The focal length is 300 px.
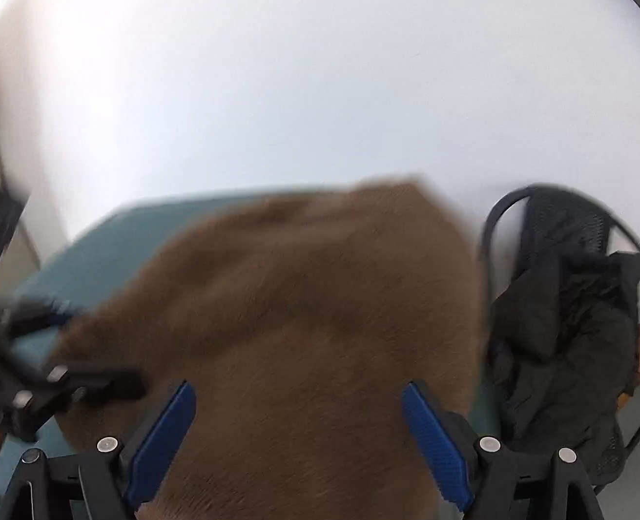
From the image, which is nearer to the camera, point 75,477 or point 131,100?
point 75,477

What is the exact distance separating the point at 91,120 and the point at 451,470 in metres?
0.92

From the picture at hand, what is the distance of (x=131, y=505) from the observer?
0.04m

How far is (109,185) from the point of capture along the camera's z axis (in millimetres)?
657

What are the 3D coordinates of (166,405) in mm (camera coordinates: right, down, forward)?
(-51, 47, 82)

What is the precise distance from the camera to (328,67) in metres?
0.50

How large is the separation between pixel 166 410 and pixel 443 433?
0.09 m

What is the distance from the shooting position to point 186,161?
2.040ft

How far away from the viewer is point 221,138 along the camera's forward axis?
1.942ft

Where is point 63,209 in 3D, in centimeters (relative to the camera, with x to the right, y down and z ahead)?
(-80.1, -19.4, 69.0)

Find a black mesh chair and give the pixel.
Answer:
(586, 230)

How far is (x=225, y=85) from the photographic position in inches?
21.15

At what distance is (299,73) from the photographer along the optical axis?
0.52 m

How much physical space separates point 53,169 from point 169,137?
1.499 feet

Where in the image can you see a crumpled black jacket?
[566, 328]

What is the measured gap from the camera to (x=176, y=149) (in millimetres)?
608

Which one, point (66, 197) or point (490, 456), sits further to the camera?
point (66, 197)

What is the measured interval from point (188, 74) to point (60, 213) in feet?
2.03
